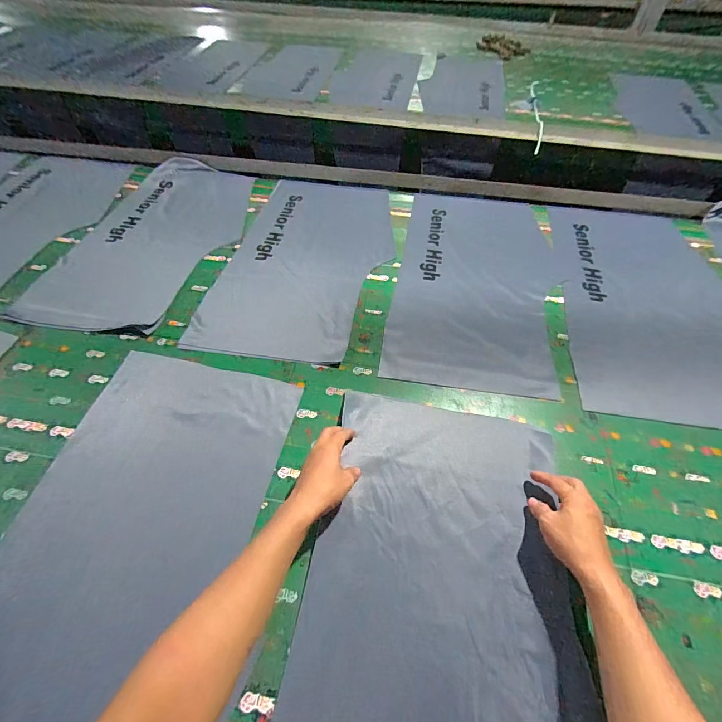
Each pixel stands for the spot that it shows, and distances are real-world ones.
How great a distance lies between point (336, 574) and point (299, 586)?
4.9 centimetres

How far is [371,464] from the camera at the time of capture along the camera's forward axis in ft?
1.841

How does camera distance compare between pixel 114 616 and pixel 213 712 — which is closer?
pixel 213 712

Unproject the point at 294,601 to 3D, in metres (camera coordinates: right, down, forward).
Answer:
(-0.084, 0.302, 0.466)

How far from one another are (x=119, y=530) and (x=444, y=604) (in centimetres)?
44.9

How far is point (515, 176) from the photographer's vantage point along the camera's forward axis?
1.451 meters

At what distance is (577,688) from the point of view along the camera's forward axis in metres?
0.409

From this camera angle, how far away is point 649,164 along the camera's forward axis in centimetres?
131.9

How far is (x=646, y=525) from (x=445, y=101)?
1640 millimetres

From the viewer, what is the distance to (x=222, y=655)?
1.091 feet

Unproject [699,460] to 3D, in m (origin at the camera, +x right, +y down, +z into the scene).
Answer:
(0.530, 0.156, 0.580)

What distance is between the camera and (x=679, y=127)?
58.93 inches

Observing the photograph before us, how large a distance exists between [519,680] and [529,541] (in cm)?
15.1

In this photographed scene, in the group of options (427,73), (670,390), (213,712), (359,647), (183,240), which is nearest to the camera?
(213,712)

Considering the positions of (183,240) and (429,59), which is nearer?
(183,240)

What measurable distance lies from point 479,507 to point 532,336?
360mm

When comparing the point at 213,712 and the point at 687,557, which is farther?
the point at 687,557

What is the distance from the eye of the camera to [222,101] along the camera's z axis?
5.096 feet

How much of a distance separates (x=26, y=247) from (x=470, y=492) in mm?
1460

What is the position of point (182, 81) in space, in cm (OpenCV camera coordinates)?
(-78.6, -123.2, 163.2)

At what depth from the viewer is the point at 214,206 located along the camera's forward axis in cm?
101.1

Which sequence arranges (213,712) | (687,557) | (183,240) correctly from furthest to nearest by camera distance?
(183,240) → (687,557) → (213,712)

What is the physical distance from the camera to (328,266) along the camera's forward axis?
0.857 metres
